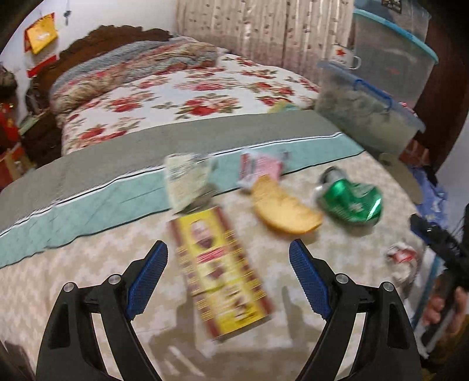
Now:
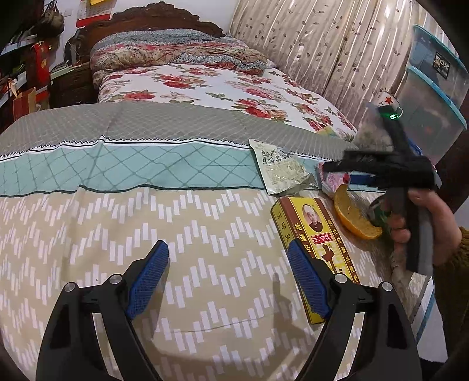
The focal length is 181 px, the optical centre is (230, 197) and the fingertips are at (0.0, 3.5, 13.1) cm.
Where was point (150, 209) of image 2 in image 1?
[84, 253]
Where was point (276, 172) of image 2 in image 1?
[180, 189]
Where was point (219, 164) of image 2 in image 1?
[134, 197]
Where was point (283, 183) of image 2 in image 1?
[185, 198]
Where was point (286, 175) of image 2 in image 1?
[187, 189]
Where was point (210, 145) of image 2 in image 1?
[128, 179]
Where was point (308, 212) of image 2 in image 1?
[197, 229]
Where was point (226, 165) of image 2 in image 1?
[139, 195]
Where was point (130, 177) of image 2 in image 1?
[73, 230]
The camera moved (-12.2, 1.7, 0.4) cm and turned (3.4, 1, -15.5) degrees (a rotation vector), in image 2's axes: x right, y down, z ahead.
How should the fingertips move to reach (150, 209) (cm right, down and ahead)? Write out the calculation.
Match in image 1: (84, 253)
Lens distortion: too large to triangulate
Estimated depth ≈ 14.8 cm
Right of the camera ≈ -7.0 cm
Down from the camera ≈ 1.1 cm
Offset = (right, down, depth) - fingertips = (-7.0, 1.1, 14.8) - (0.0, 3.5, 13.1) = (-7.0, -2.4, 1.7) cm
Would closing now pinch that exact spot? no
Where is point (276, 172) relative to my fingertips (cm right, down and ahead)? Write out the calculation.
Match in image 1: (180, 189)
Lens distortion: small
Without the rotation = (180, 189) rotated by (-3.4, -1, 15.5) degrees = (179, 186)
Parallax in x = 179 - 276 = -97 px
Pixels from centre = 179 - 230 = -51 px
Depth = (focal length × move right - pixels from centre × move ahead) / parallax = (181 × (-12.2) - (-51) × 0.4) / (-97) = (-2208.2 - (-20.4)) / (-97) = -2187.8 / (-97) = 22.6 cm
Right of the camera ≈ 6.0 cm
Down from the camera ≈ -3.2 cm
Offset = (right, down, depth) - fingertips = (6.0, -3.2, 22.6) - (0.0, 3.5, 13.1) = (6.0, -6.7, 9.5) cm
Would closing now pinch that exact spot? no
